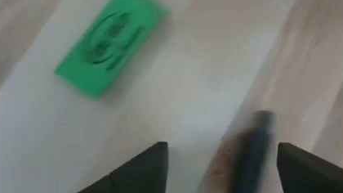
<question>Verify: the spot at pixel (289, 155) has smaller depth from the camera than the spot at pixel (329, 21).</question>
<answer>Yep.</answer>
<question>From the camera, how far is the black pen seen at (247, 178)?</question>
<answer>About 11.8 centimeters.</answer>
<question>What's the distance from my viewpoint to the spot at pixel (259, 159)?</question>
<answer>About 11.9 centimeters.</answer>
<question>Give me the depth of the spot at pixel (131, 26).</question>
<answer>About 11.0 centimeters.</answer>
